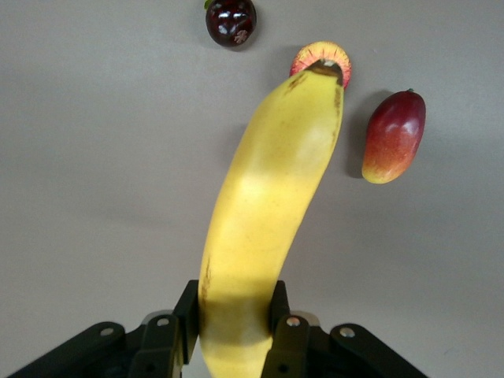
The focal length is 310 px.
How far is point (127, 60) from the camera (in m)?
0.41
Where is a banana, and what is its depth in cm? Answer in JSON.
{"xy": [284, 153], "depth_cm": 11.2}
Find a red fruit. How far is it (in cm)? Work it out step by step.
Pixel: (396, 124)
Endpoints: (386, 182), (401, 92)
Span in pixels = sqrt((401 - 386)**2 + (182 - 92)**2) = 91 px
Real span ~ 11.3 cm
Depth = focal length * real span / span in pixels = 310 * 11.3 / 91 = 38.5 cm
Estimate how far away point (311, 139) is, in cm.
11.1
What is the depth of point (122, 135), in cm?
44.5
